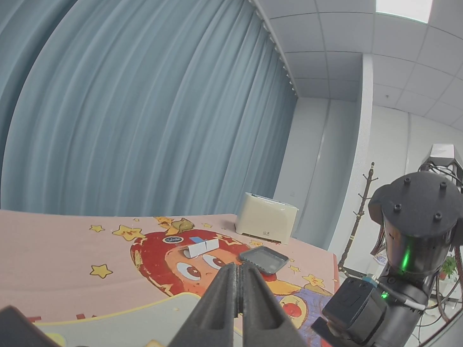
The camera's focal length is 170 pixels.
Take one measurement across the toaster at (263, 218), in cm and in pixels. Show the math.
True size ≈ 23.1 cm
Endpoints: (239, 212), (293, 227)
Size in the image = sqrt((293 - 239)^2 + (227 - 212)^2) = 56 px
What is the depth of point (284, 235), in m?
0.64
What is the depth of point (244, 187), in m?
2.08
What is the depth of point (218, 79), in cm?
127.5
